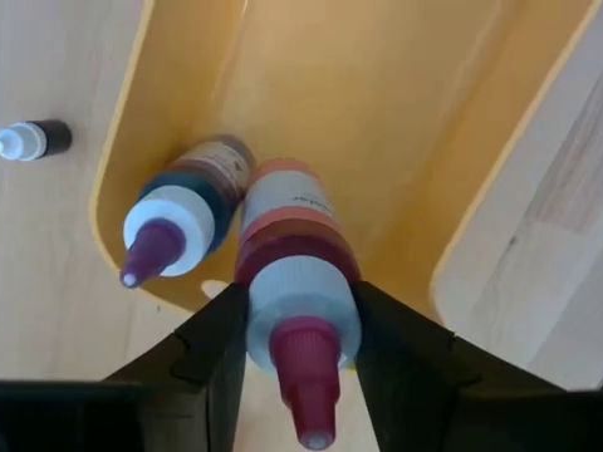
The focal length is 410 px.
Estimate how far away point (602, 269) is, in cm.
22.4
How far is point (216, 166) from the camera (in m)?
0.163
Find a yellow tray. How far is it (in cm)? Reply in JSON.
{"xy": [383, 88], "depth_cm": 20.1}
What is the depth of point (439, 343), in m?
0.070
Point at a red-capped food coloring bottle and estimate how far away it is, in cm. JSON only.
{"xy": [297, 264], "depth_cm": 9.8}
